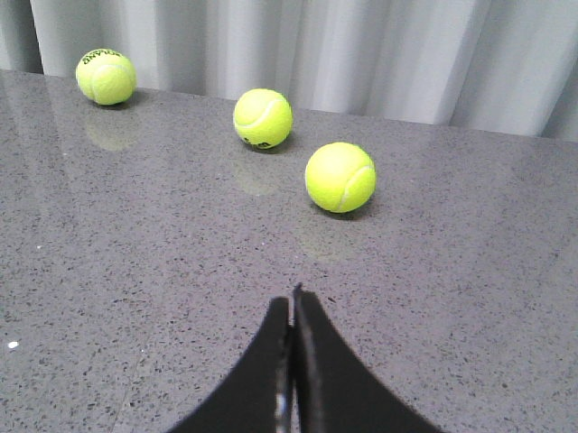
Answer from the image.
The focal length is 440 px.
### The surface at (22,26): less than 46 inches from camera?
yes

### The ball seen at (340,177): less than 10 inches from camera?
no

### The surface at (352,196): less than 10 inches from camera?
no

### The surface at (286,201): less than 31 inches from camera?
yes

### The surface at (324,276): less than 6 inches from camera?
no

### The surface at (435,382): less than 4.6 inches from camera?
no

